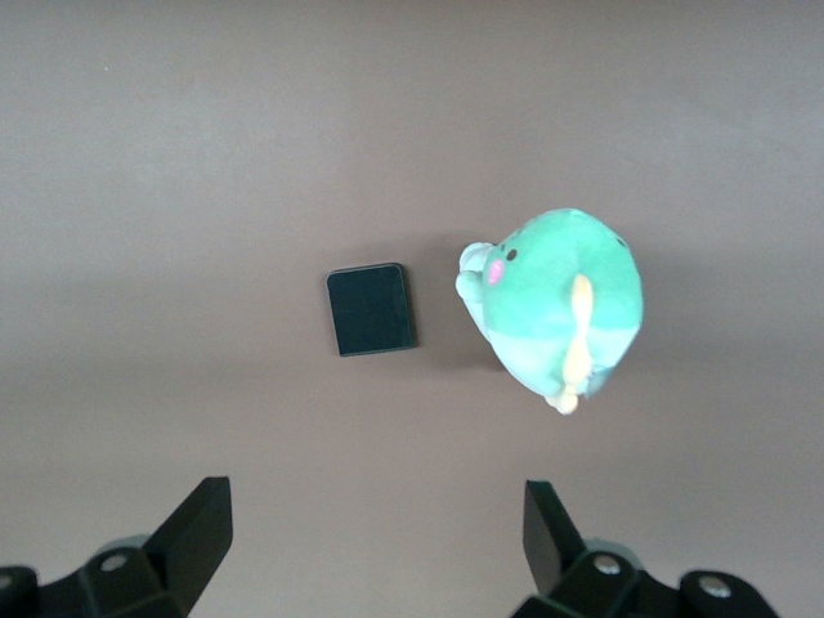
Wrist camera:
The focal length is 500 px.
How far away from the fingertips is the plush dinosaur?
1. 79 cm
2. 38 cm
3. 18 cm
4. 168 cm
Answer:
3
